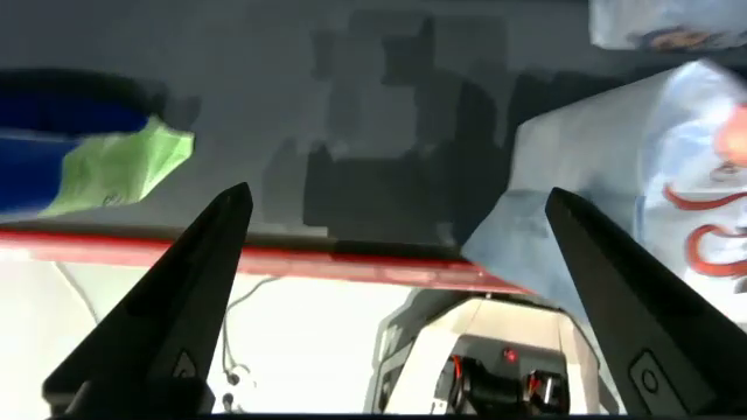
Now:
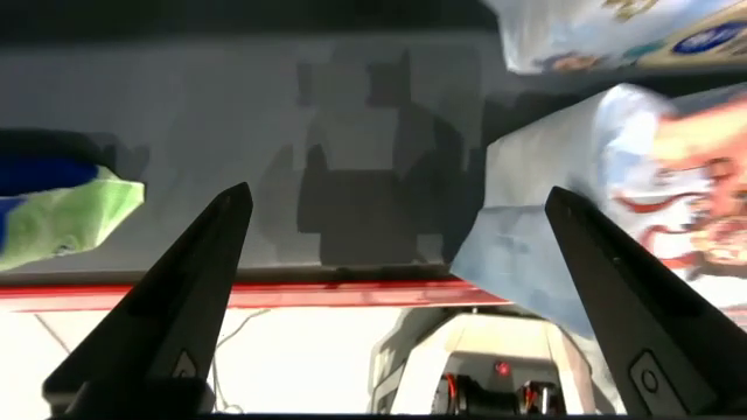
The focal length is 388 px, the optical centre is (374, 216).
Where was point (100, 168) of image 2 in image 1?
[150, 118]
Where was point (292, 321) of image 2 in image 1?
[303, 290]
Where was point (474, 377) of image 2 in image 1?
[481, 360]
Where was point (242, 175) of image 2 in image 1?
[294, 137]
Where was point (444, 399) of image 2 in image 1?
[448, 380]
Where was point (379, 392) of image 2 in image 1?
[385, 367]
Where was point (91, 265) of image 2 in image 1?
[134, 218]
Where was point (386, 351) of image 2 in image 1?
[394, 327]
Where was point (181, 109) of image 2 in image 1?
[235, 61]
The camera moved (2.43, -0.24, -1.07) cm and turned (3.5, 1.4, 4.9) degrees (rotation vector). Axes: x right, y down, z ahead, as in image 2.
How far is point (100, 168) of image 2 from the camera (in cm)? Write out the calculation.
Match in image 1: (150, 118)
Lens distortion: small
Corrected for the turn = (150, 118) rotated by (-3.5, -1.4, -4.9) degrees = (133, 161)
Disparity in x = 133 - 100 = 33 px
Pixels from centre = 133 - 374 = -241 px
Depth = (focal length × move right - pixels from centre × move ahead) / disparity = (388 × 2.43 - (-241) × (-1.07)) / 33 = (942.84 - 257.87) / 33 = 684.97 / 33 = 20.8 cm
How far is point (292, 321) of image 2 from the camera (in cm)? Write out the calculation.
Match in image 1: (303, 290)
Lens distortion: small
Corrected for the turn = (303, 290) rotated by (-3.5, -1.4, -4.9) degrees = (300, 322)
Disparity in x = 300 - 292 = 8 px, too small to triangulate
Depth by eye ≈ 111.6 cm
